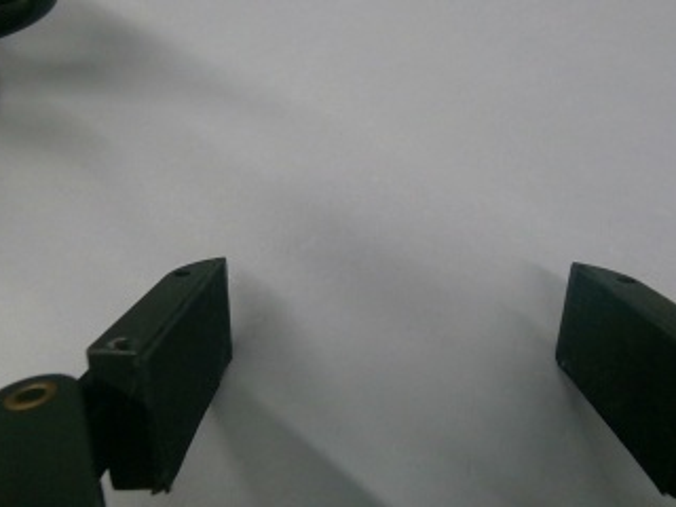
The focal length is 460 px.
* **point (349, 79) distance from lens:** 14.8 cm
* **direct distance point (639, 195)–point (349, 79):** 9.2 cm
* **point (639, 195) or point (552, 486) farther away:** point (639, 195)
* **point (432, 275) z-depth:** 11.2 cm
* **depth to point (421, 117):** 13.9 cm
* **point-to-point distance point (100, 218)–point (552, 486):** 12.2 cm
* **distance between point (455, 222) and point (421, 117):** 3.9 cm
